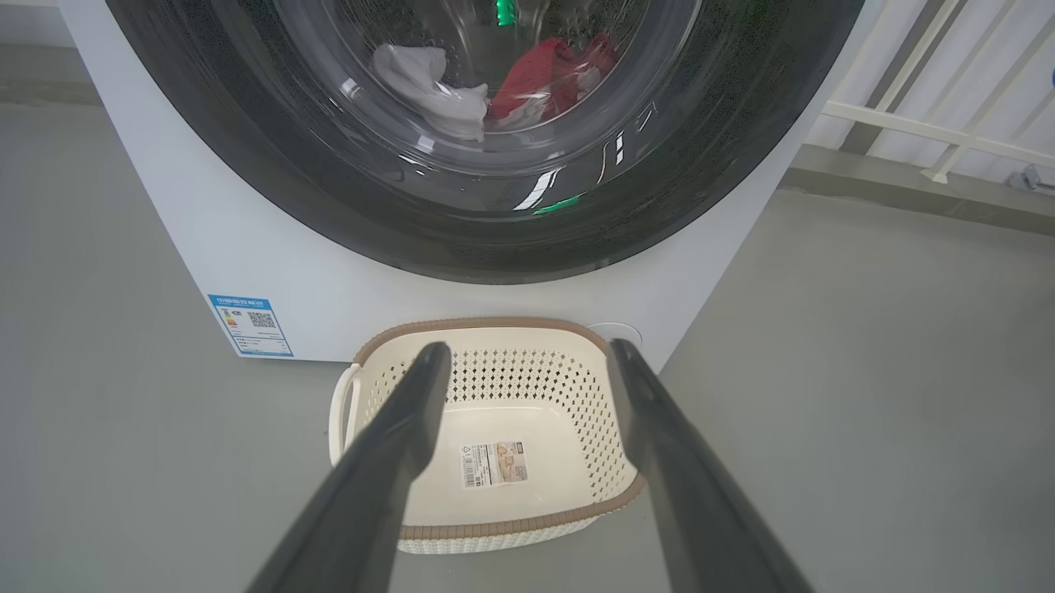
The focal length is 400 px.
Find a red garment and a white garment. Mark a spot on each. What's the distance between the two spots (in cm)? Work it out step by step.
Red garment: at (547, 68), depth ≈ 39.5 cm
White garment: at (408, 67), depth ≈ 37.2 cm
Offset across the image ≈ 13.3 cm
Depth offset = 39.5 - 37.2 = 2.3 cm
Total distance = sqrt(offset across the image^2 + depth offset^2) = sqrt(13.3^2 + 2.3^2) = 13.5 cm
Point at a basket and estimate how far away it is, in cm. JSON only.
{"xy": [529, 472], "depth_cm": 49.6}
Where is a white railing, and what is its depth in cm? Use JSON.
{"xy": [928, 116], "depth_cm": 121.0}
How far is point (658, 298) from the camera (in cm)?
48.3
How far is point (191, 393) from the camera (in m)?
0.502
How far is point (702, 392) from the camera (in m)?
0.628
